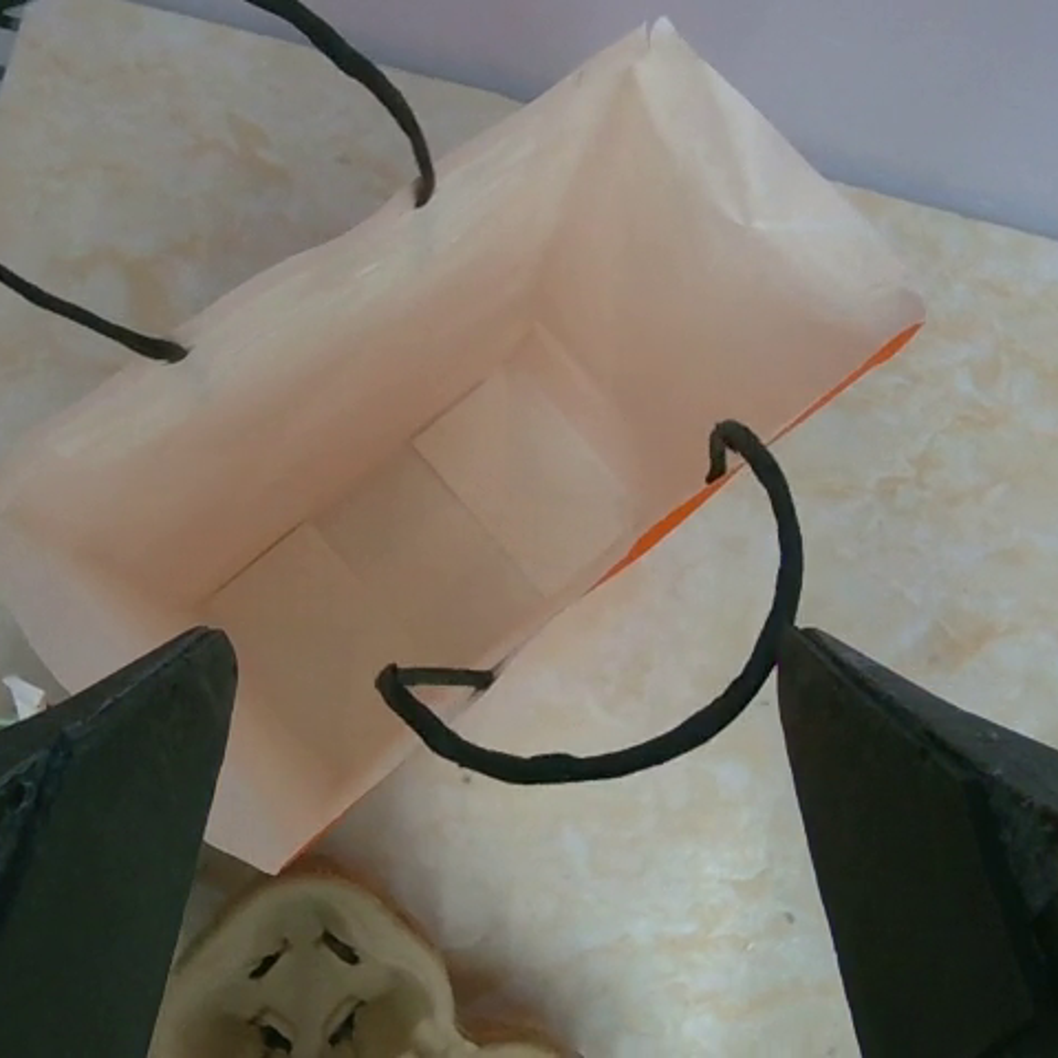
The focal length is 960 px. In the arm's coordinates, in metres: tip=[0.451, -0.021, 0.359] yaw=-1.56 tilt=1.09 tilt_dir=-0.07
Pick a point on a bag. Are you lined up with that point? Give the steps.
Bag: pixel (463, 490)
Where the gripper would land if lowered vertically: (403, 708)
Error right in the image ≈ 0.028 m
Error up in the image ≈ 0.112 m
Image right, in the arm's axes = (cos(yaw), sin(yaw)) = (cos(-1.56), sin(-1.56)) = (0.011, -1.000)
Image up, in the arm's axes = (-sin(yaw), cos(yaw)) = (1.000, 0.011)
Move = error right × image right + error up × image up = 0.028 × (0.011, -1.000) + 0.112 × (1.000, 0.011) = (0.112, -0.027) m
Target = tip + move = (0.451, -0.021) + (0.112, -0.027) = (0.563, -0.048) m
Distance to move = √(0.112² + (-0.027)²) = 0.115 m
Lined up (within 0.02 m)? 0.115 ≥ 0.02, so no
